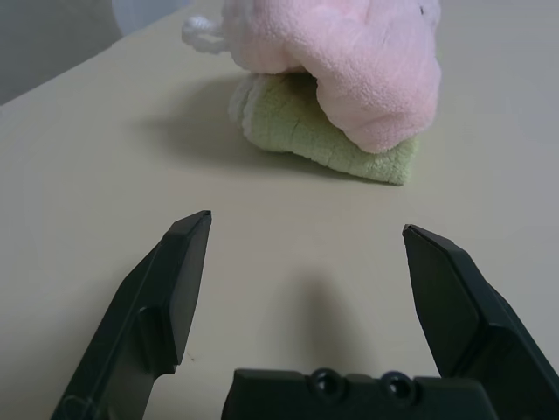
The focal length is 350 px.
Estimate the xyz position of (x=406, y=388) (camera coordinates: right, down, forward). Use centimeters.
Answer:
(2.2, 3.1, 6.1)

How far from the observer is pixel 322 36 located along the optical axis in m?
0.160

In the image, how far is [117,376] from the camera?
0.216ft

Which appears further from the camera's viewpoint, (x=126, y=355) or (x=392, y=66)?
(x=392, y=66)

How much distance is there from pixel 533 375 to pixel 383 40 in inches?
6.16

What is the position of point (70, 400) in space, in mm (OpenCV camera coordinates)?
(-36, 32, 59)

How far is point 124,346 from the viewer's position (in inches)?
2.72

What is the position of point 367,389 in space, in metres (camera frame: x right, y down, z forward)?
(0.015, 0.031, 0.060)

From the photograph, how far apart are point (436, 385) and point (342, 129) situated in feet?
0.511

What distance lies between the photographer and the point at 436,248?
105 millimetres

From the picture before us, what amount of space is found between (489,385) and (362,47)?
14.7 centimetres

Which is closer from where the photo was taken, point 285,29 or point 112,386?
point 112,386

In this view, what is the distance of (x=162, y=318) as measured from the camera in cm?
8.0

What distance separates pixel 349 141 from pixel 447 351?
14.0 cm

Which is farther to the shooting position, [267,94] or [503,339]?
[267,94]

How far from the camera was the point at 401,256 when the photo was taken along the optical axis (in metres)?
0.172

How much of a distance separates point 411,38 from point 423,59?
12mm

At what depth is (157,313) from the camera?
0.259 feet

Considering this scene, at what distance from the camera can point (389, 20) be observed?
178 mm

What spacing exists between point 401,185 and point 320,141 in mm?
56

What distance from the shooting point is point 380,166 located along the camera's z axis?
0.681 ft
